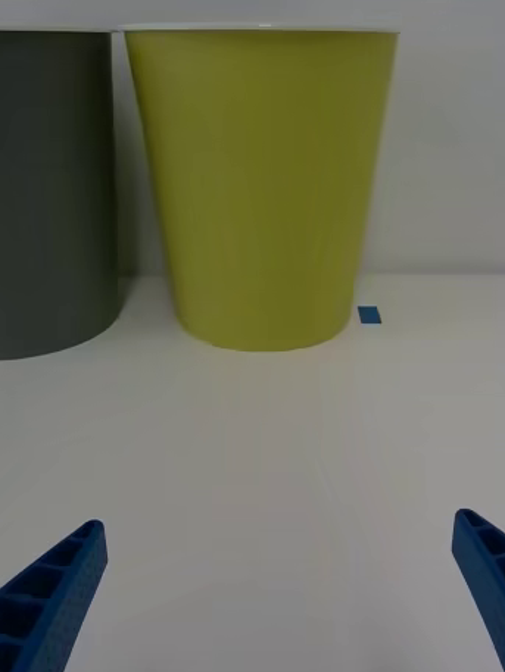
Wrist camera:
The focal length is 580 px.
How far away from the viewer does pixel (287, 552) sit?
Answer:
Maybe 28.1 cm.
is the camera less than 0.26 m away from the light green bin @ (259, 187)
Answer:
no
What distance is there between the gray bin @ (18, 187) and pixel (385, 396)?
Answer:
Straight line: 28.9 cm.
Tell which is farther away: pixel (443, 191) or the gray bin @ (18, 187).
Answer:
Pixel (443, 191) lies farther out.
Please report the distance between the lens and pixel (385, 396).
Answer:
Around 40.7 cm.
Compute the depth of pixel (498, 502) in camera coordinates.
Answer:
Looks like 30.8 cm.
